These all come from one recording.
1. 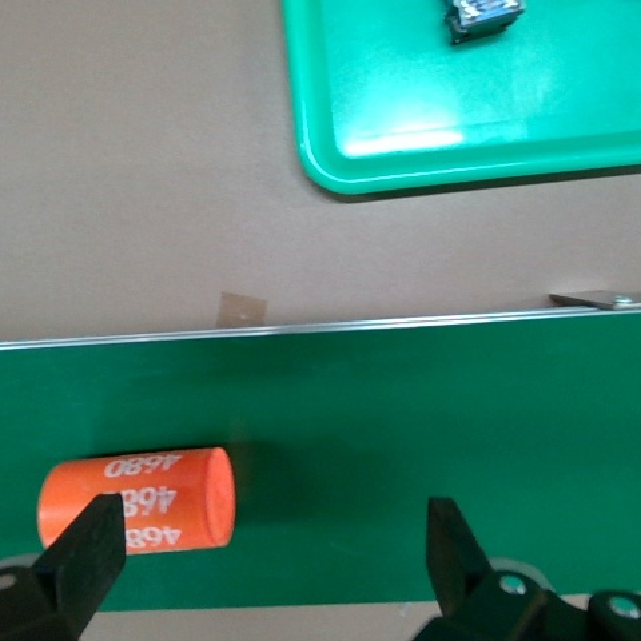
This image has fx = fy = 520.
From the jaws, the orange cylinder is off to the left as seen in the photo.
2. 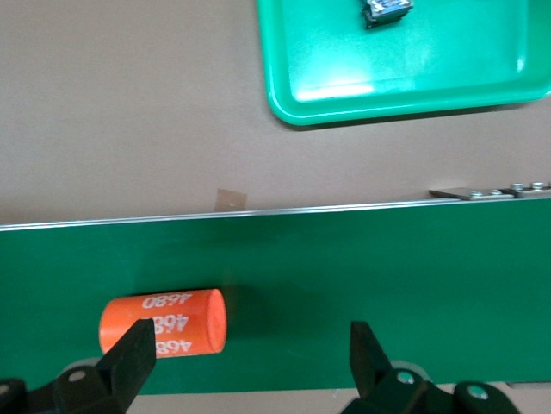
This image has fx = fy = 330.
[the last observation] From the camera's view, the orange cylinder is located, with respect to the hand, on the left.
